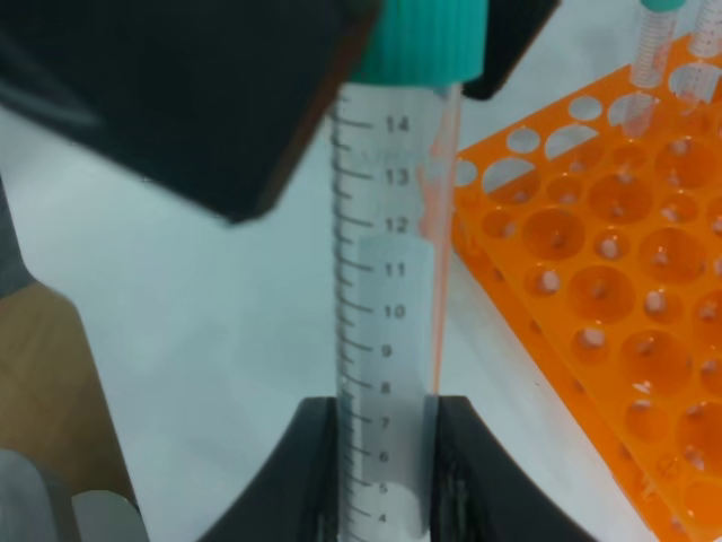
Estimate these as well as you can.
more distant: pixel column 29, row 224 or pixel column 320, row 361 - pixel column 29, row 224
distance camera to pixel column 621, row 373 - 285 millimetres
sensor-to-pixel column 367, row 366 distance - 103 millimetres
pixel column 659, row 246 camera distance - 321 millimetres
